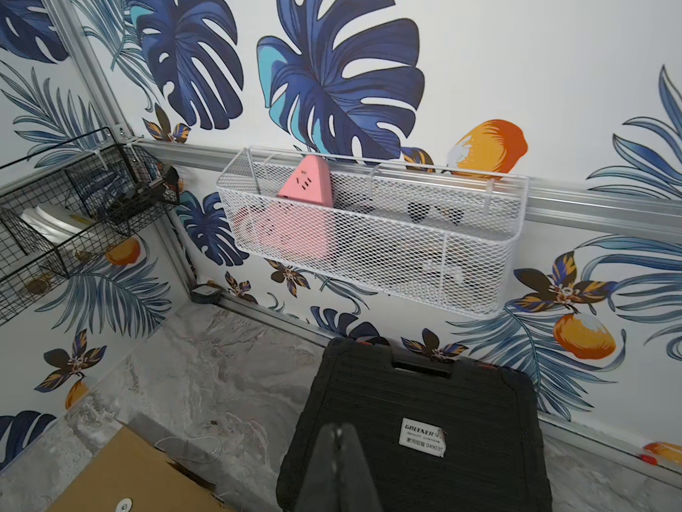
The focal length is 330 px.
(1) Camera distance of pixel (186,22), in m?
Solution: 0.489 metres
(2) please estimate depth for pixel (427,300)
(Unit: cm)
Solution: 40.0 centimetres
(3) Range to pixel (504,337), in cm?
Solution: 56.1 centimetres
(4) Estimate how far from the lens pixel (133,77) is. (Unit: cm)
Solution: 60.5 centimetres
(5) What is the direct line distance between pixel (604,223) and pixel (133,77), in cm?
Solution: 75.9 centimetres
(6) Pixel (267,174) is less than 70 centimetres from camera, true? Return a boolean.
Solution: true
